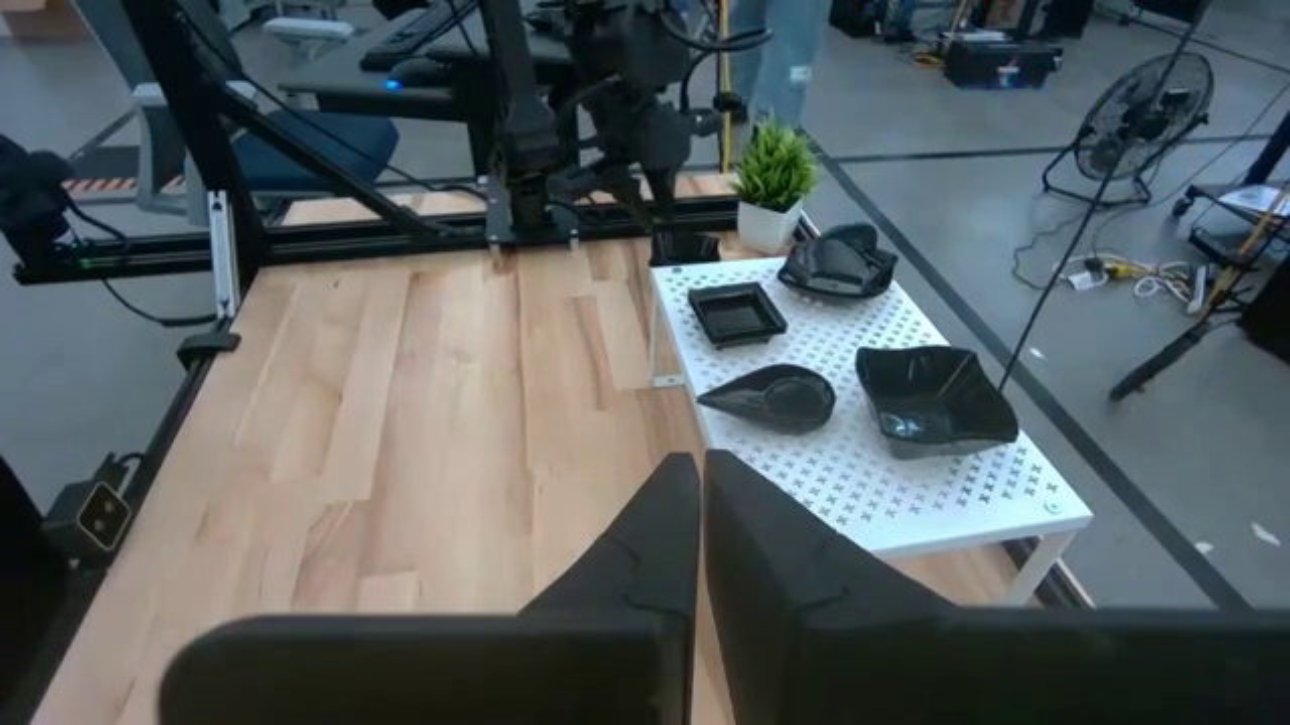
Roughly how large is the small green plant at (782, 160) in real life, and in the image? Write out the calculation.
True size: about 10.1 cm
Endpoints: (760, 206), (797, 132)
Apparent size = sqrt((797 - 760)^2 + (206 - 132)^2) = 83 px
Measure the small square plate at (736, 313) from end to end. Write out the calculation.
True size: about 6.4 cm
Endpoints: (698, 320), (776, 309)
Apparent size = sqrt((776 - 698)^2 + (320 - 309)^2) = 79 px
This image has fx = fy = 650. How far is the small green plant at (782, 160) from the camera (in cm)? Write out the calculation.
Depth = focal length * true size / apparent size = 650 * 10.1 / 83 = 79.1 cm
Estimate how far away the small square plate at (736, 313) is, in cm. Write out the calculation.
Depth = focal length * true size / apparent size = 650 * 6.4 / 79 = 52.7 cm
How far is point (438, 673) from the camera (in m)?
0.03
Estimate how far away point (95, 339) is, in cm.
74.9
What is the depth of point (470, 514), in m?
0.56
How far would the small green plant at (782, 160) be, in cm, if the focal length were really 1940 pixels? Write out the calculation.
Depth = focal length * true size / apparent size = 1940 * 10.1 / 83 = 236.1 cm
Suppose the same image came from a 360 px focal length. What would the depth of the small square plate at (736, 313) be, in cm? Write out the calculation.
Depth = focal length * true size / apparent size = 360 * 6.4 / 79 = 29.2 cm
